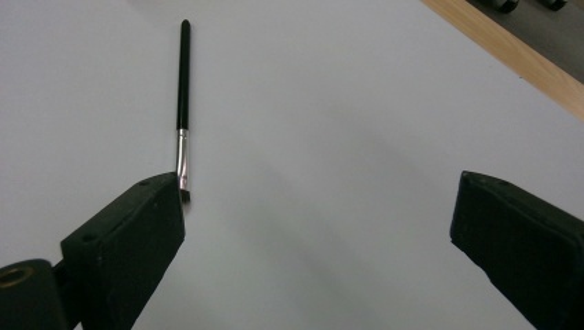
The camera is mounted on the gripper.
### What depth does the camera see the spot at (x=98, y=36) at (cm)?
about 21.4 centimetres

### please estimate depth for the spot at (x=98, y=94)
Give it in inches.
about 7.6 inches

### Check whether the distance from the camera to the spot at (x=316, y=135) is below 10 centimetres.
no

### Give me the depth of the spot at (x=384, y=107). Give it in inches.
about 9.3 inches

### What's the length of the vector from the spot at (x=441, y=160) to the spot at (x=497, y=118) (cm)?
about 8.1 centimetres

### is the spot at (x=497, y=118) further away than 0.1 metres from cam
yes

